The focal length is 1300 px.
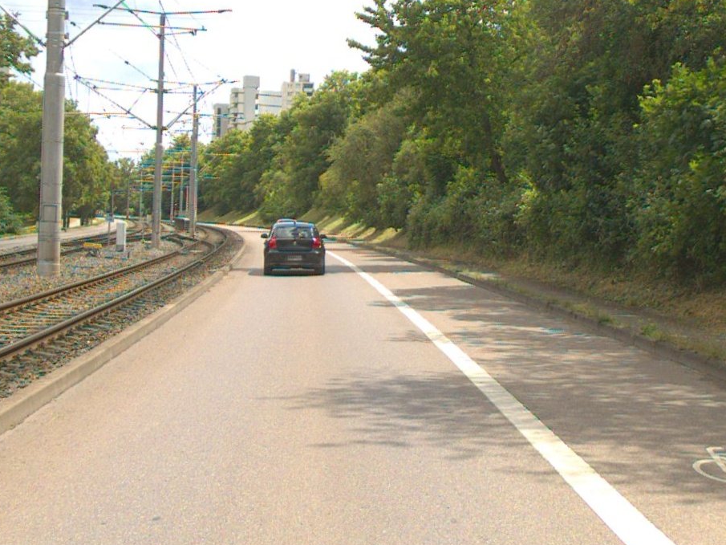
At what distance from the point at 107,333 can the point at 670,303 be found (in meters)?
9.25

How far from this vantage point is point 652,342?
1608 centimetres

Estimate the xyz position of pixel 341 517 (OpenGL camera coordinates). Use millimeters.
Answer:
(-114, -1225, -6866)

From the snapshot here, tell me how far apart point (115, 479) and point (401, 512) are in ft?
6.05

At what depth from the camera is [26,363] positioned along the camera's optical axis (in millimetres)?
14314

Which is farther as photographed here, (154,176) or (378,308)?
(154,176)

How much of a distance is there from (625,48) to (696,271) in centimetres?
623

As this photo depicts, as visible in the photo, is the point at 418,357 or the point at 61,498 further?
the point at 418,357

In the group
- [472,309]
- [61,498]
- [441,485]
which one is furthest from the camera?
[472,309]

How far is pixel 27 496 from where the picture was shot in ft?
24.1

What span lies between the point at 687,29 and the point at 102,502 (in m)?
16.4

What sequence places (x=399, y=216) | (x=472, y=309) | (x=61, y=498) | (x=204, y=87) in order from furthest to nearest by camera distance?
1. (x=399, y=216)
2. (x=204, y=87)
3. (x=472, y=309)
4. (x=61, y=498)

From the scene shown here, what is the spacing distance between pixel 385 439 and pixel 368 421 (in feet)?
2.78

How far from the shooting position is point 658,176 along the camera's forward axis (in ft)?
73.7

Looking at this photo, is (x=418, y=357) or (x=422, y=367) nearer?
(x=422, y=367)

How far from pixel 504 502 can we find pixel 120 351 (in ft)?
26.5

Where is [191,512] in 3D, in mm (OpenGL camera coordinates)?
(-924, -1227, -7031)

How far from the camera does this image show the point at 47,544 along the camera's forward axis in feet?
20.4

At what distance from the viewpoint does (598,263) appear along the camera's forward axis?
26.7 m

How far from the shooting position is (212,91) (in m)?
61.3

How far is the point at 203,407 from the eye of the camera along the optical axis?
1091cm

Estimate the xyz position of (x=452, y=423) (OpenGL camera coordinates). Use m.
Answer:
(0.69, -1.11, -10.08)

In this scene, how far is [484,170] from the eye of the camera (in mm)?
47154
